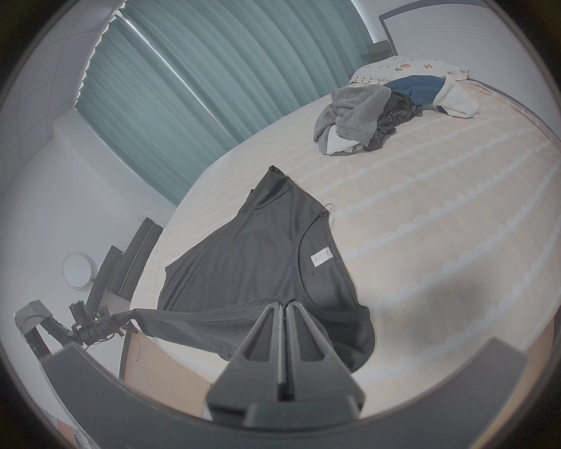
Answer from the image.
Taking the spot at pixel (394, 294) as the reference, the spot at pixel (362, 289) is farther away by 2.7 centimeters.
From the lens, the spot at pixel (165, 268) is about 52.2 centimeters away.
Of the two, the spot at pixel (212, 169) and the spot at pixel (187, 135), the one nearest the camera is the spot at pixel (212, 169).
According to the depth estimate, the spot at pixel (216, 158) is 167.5 centimeters from the camera.
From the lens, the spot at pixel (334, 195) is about 28.6 centimeters away.
